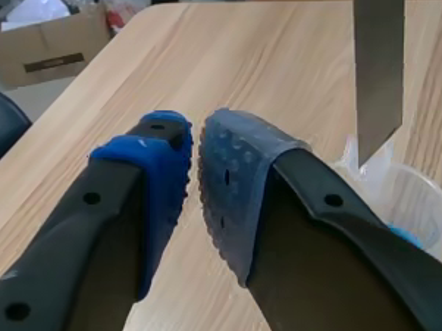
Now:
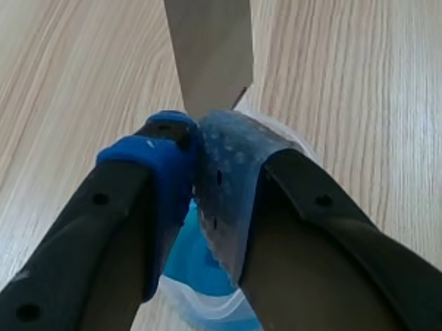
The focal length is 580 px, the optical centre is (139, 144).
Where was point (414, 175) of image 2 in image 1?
out of view
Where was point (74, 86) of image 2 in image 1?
hidden
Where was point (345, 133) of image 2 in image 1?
out of view
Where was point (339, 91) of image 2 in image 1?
out of view
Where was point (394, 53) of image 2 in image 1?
out of view
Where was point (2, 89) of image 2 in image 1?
hidden
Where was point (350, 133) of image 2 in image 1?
out of view
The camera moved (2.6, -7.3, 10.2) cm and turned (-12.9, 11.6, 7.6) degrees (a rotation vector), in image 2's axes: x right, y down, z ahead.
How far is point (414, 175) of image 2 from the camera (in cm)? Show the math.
Match in image 1: out of view, so can't triangulate
Depth ≈ 33.3 cm
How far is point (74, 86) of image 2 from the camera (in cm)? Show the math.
Match in image 1: hidden, so can't triangulate
Depth ≈ 43.5 cm
